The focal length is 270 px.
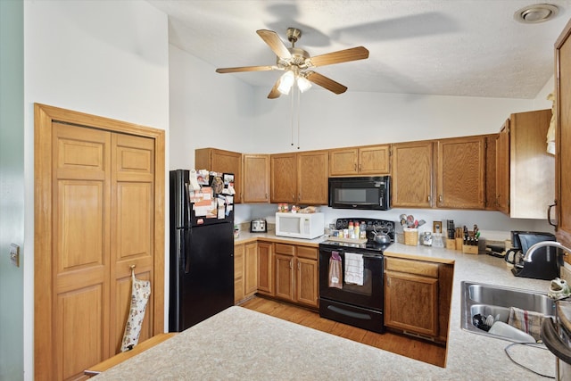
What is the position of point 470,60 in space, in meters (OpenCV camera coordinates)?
(1.36, -0.96, 2.02)

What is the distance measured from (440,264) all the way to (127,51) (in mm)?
3246

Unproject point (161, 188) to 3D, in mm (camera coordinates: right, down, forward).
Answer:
(-1077, -15, 2377)

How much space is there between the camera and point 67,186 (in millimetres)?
1802

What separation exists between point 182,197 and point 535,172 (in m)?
2.71

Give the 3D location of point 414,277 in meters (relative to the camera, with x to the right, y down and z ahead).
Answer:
(1.26, 0.85, 2.67)

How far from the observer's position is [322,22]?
1.94 m

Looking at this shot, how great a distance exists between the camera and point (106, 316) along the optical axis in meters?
2.01

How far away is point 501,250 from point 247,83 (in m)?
3.84

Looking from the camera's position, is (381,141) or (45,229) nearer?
(45,229)

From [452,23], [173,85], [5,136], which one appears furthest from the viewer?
[173,85]

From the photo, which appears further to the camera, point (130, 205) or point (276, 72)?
point (276, 72)

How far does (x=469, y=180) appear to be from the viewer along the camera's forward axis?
2.70 m

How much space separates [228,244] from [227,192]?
1.88ft

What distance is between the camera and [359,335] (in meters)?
2.82

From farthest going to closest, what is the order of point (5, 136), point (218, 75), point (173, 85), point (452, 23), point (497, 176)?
point (218, 75)
point (173, 85)
point (497, 176)
point (5, 136)
point (452, 23)

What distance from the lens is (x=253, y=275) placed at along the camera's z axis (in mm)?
3654

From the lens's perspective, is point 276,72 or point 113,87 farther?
point 276,72

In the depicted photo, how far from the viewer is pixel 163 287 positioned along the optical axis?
7.95ft

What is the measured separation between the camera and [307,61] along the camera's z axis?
6.64 feet

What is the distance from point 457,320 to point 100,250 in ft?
7.45

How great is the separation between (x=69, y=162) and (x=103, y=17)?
43.2 inches

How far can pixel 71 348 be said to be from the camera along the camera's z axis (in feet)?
5.97
